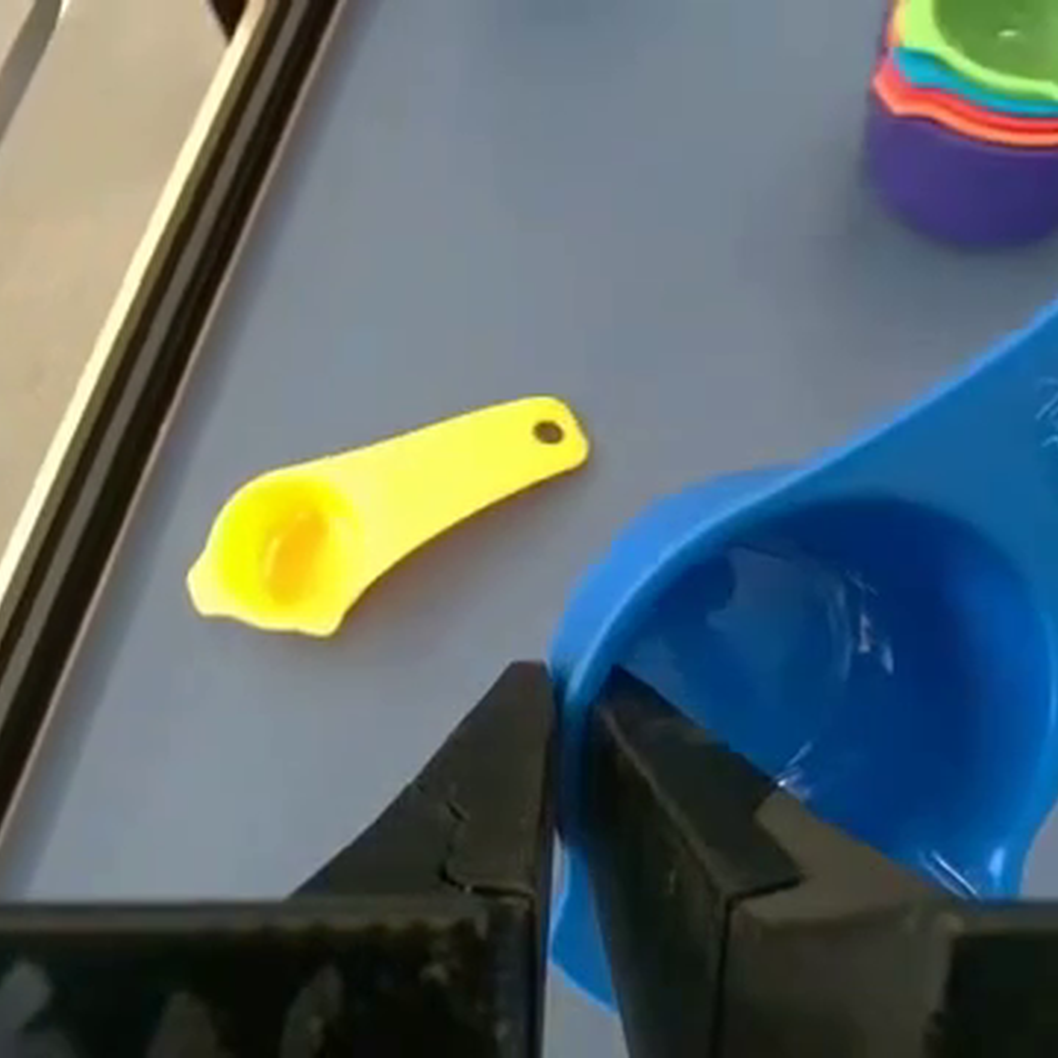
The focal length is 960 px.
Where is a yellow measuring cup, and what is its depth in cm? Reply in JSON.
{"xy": [315, 527], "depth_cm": 31.1}
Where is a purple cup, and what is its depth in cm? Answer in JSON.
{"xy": [983, 192], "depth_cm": 29.1}
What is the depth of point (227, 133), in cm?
37.2
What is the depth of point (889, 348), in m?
0.31
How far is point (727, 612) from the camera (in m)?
0.12
